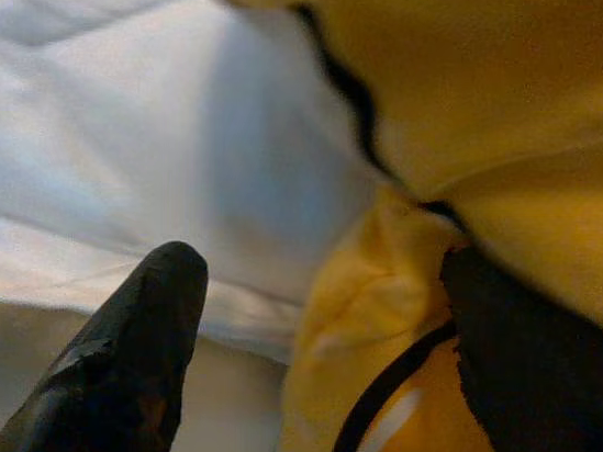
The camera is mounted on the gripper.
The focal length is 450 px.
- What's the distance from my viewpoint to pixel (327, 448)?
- around 0.125m
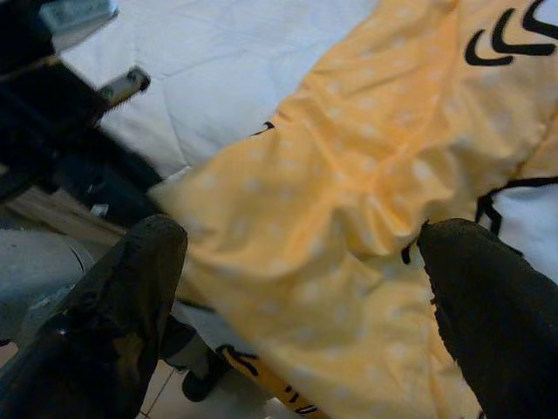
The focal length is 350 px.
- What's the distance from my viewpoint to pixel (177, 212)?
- around 0.181m
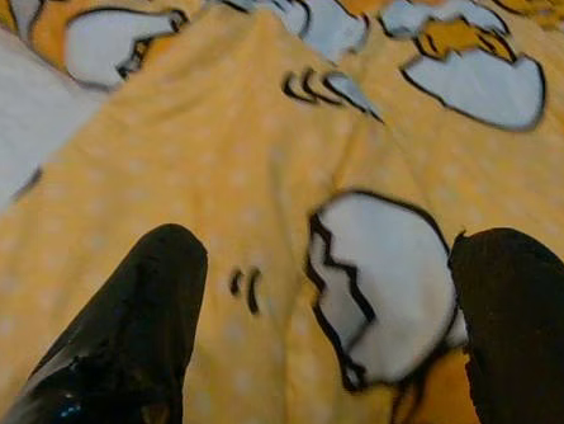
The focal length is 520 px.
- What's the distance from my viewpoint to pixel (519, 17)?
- around 0.553m
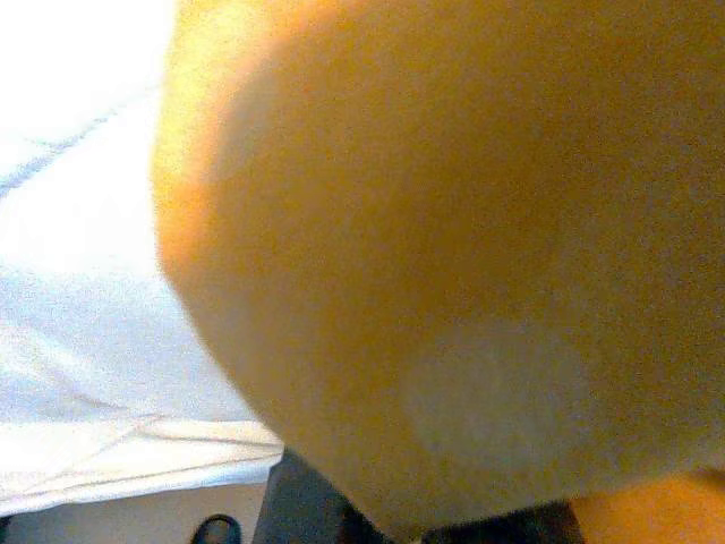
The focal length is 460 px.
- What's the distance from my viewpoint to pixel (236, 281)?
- around 0.069m
